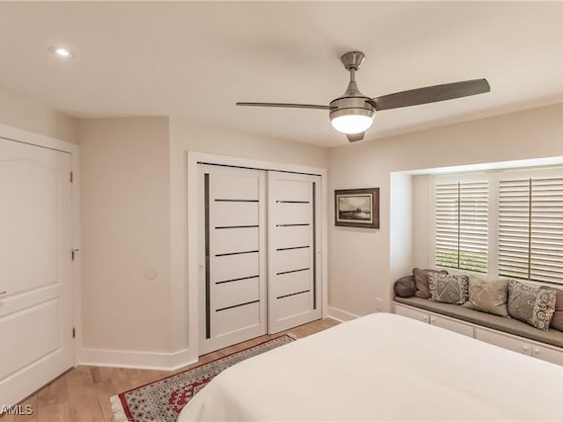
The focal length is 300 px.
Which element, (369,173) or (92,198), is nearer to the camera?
(92,198)

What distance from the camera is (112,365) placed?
9.44 ft

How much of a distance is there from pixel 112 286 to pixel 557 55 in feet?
12.5

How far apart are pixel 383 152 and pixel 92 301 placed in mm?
3575

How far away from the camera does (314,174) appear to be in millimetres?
4141

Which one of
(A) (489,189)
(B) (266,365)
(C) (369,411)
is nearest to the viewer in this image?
(C) (369,411)

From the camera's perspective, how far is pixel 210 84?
212 centimetres

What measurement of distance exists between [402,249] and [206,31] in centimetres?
329

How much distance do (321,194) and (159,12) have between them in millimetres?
3157

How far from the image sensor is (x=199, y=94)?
2303 millimetres

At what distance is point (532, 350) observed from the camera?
2538mm

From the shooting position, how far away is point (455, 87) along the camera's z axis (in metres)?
1.46

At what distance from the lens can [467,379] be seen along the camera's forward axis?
159 centimetres

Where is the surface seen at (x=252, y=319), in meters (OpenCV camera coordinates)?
(-0.35, 1.31, 3.59)

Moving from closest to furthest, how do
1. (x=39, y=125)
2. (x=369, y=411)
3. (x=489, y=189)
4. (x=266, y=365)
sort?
(x=369, y=411)
(x=266, y=365)
(x=39, y=125)
(x=489, y=189)

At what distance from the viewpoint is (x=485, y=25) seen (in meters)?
1.45

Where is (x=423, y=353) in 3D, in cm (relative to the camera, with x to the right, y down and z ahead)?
(89, 89, 187)

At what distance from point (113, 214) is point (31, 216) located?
605mm

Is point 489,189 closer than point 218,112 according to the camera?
No

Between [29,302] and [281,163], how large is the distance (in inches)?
110

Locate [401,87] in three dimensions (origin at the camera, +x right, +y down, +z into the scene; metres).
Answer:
(0.87, -0.90, 2.17)

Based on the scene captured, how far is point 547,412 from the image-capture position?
134 centimetres

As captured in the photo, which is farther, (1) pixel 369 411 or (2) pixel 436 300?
(2) pixel 436 300
